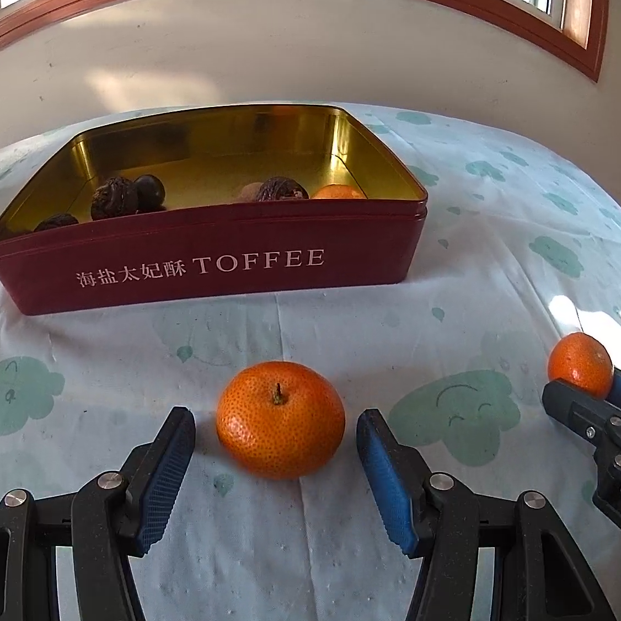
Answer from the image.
> the depth at the dark wrinkled fruit at <114, 199>? Round it. Reply in plain English.
The camera sees the dark wrinkled fruit at <114, 199> at a depth of 7 in.
> Would the tangerine at <279, 413> go between two walls 2.4 in apart? Answer yes or no.
Yes.
> For this image, determine the depth of the tangerine at <279, 413>. Round it. Reply in plain English.
The tangerine at <279, 413> appears at a camera distance of 4 in.
